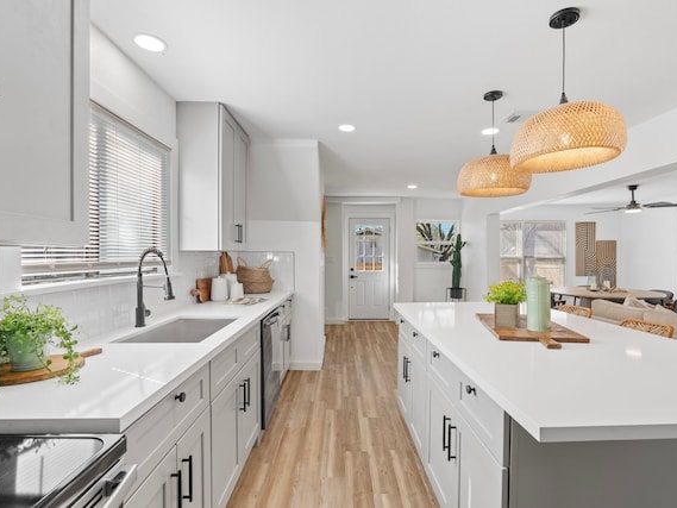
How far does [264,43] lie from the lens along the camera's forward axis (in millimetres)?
1939

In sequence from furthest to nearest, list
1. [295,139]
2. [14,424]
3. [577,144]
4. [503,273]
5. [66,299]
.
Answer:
[503,273] > [295,139] > [66,299] > [577,144] > [14,424]

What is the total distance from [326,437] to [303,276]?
1762 mm

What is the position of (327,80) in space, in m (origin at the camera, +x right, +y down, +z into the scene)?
(-0.07, -1.13, 2.34)

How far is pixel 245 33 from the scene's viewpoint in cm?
186

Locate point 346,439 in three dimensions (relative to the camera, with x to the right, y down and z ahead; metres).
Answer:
(0.06, 1.33, 2.57)

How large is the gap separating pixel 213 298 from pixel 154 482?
7.11ft

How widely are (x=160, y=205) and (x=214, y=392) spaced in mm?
1510

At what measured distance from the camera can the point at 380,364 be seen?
4312 millimetres

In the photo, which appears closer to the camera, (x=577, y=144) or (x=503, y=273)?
(x=577, y=144)

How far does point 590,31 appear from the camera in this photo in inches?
69.3

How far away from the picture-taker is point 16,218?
0.90 meters

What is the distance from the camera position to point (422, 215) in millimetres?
7208

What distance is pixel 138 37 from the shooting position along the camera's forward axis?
6.22ft

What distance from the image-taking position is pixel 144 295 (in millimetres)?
2270

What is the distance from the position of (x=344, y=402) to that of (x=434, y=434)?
145cm

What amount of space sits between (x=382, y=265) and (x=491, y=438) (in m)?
5.98

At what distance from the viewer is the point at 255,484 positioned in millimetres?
2071

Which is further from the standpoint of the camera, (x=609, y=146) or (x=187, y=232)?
(x=187, y=232)

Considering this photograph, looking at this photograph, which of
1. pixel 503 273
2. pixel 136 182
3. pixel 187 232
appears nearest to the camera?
pixel 136 182

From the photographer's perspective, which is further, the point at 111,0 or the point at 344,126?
the point at 344,126

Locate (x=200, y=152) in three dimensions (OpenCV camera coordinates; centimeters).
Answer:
(-105, -77, 277)

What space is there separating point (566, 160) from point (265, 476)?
8.00 feet
